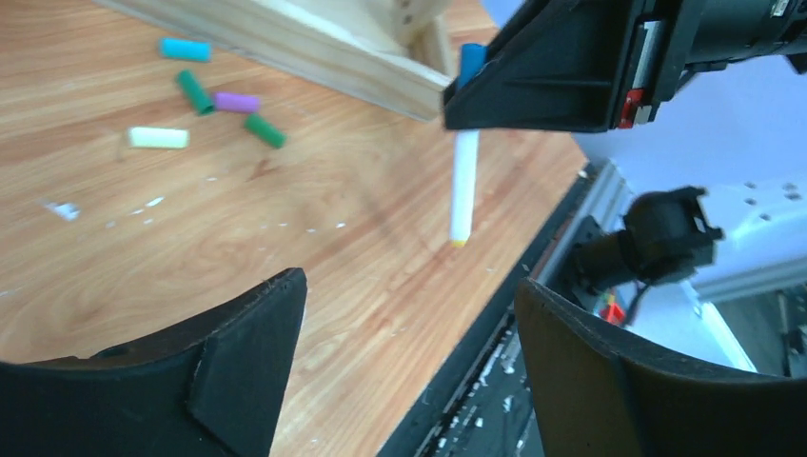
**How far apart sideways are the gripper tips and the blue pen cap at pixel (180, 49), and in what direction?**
left: 16 cm

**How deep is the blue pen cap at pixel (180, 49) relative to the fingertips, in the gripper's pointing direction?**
about 19 cm

